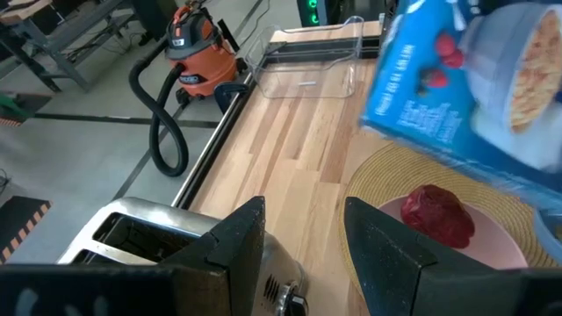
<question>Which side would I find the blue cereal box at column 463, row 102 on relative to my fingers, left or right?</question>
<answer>right</answer>
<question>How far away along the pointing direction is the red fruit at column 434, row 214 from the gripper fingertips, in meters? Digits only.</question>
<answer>0.211</answer>
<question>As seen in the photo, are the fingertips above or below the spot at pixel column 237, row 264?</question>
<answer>Above</answer>
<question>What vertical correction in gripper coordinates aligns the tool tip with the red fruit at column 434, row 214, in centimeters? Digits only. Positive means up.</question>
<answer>-12.8</answer>
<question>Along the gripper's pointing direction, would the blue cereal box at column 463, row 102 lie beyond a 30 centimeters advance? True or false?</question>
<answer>False</answer>
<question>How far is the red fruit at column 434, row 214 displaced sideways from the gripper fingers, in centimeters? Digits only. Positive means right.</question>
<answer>17.7</answer>
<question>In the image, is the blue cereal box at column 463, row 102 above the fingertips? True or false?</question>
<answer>True</answer>
